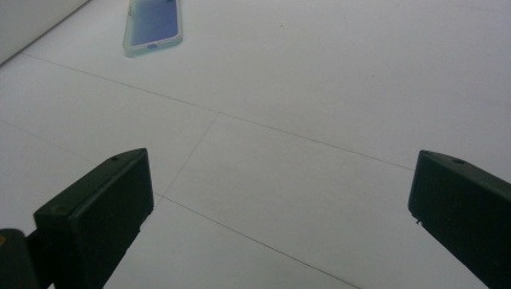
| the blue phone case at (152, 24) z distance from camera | 35 centimeters |
